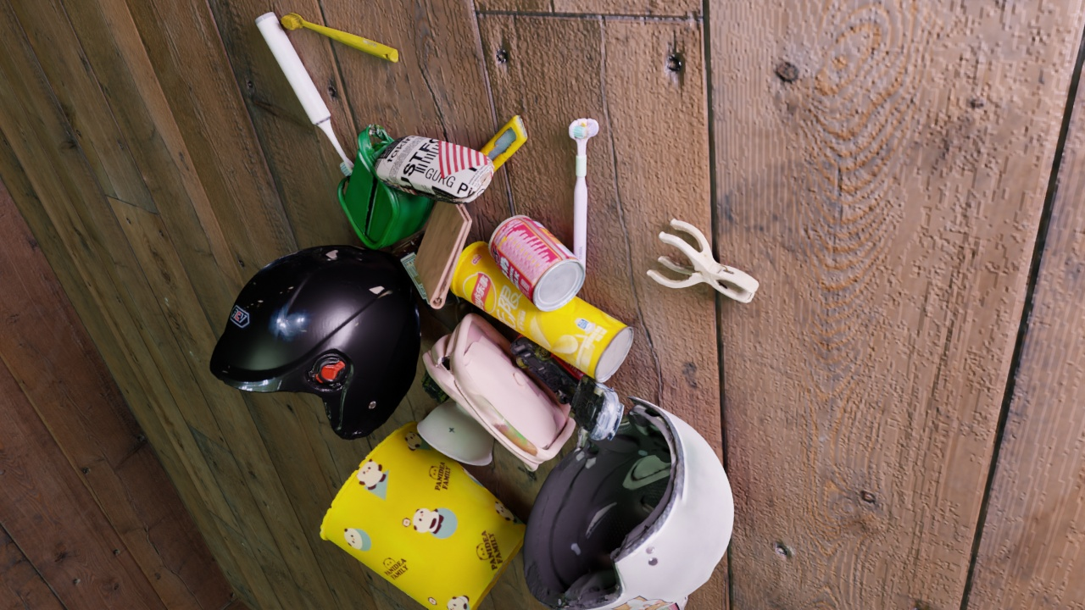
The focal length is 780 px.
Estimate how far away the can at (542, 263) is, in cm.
82.3
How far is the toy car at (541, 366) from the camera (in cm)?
92.6
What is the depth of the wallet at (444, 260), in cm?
89.9
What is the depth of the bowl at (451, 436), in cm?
111.4
